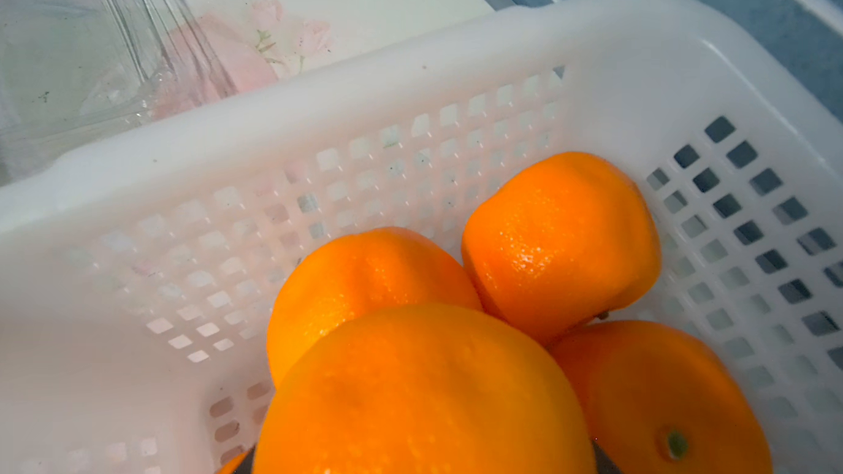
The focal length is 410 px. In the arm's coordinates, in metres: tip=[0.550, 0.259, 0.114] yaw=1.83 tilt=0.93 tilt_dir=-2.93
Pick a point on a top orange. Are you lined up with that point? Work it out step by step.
Top orange: at (422, 392)
Where the gripper would land, going straight down: (412, 447)
Offset right in the image ≈ 0.000 m
Offset up in the image ≈ 0.008 m
Image right, in the arm's axes = (cos(yaw), sin(yaw)) = (cos(1.83), sin(1.83)) = (-0.256, 0.967)
Image up, in the arm's axes = (-sin(yaw), cos(yaw)) = (-0.967, -0.256)
Move = offset right × image right + offset up × image up = 0.000 × (-0.256, 0.967) + 0.008 × (-0.967, -0.256) = (-0.008, -0.002) m
Goal = tip + move = (0.550, 0.259) + (-0.008, -0.002) = (0.542, 0.257) m
Length of the move = √((-0.008)² + (-0.002)²) = 0.008 m
Lined up (within 0.02 m)? 0.008 < 0.02, so yes
